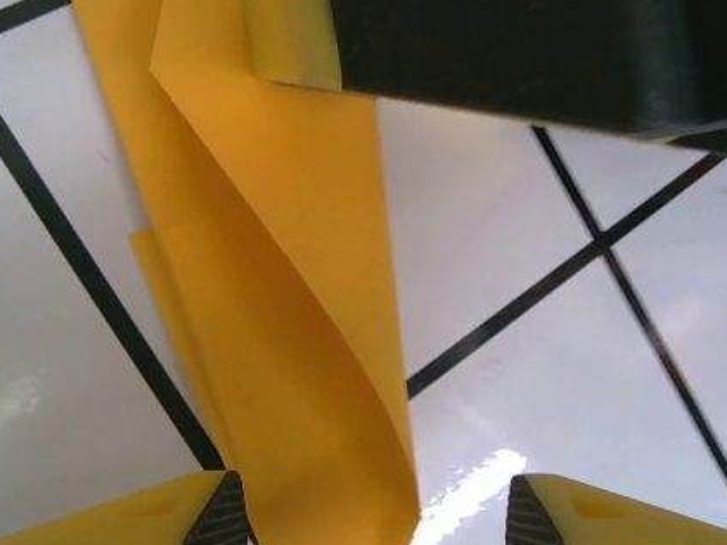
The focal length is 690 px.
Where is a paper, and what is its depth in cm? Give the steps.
Location: (295, 402)
Opposite edges: (142, 263), (383, 193)
Apparent size = √((383 - 142)² + (263 - 193)²) = 251 px
Actual size ≈ 4.7 cm
Depth = focal length · actual size / apparent size = 690 · 4.7 / 251 = 12.9 cm
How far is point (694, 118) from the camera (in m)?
0.06
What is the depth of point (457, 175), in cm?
15.1
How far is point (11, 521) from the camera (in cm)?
11.7
